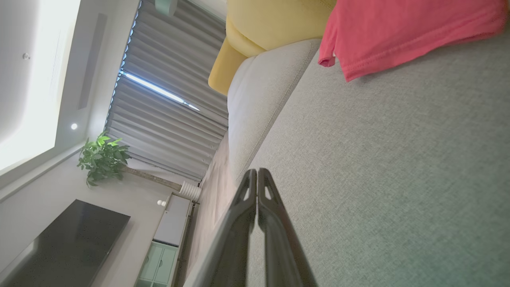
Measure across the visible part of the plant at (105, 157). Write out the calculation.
True size: about 79.3 cm
Edge pixels: (83, 169), (128, 146)
Apparent size = sqrt((128 - 83)^2 + (169 - 146)^2) = 51 px
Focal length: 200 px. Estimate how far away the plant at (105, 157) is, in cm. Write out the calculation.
Distance from the camera = focal length * true size / apparent size = 200 * 79.3 / 51 = 311.0 cm
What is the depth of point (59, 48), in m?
2.316
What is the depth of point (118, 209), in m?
2.770
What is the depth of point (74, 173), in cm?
287.6
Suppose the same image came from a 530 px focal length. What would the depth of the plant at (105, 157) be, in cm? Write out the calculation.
Distance from the camera = focal length * true size / apparent size = 530 * 79.3 / 51 = 824.1 cm
